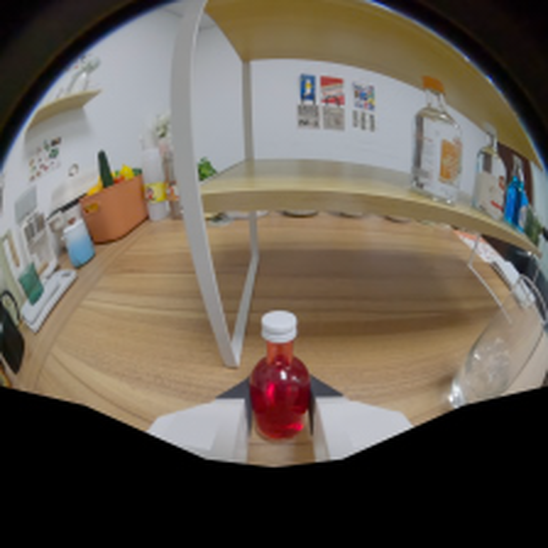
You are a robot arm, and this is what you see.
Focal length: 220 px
Q: Tell me if point (417, 307) is beyond 0.13 m from the camera.
A) Yes
B) No
A: A) Yes
Q: What's the 3D distance the small red bottle seen at (280, 390) to point (417, 307)?
A) 0.244 m
B) 0.978 m
C) 0.489 m
A: A) 0.244 m
Q: Please tell me whether the small red bottle seen at (280, 390) or the orange pot seen at (116, 209) is farther from the camera.
A) the small red bottle
B) the orange pot
A: B) the orange pot
Q: What's the z-distance of point (228, 258) from the camera?
A) 0.823 m
B) 0.357 m
C) 0.542 m
D) 1.251 m
A: B) 0.357 m
Q: The wooden worktop seen at (343, 294) — depth?
A) 0.501 m
B) 0.272 m
A: B) 0.272 m
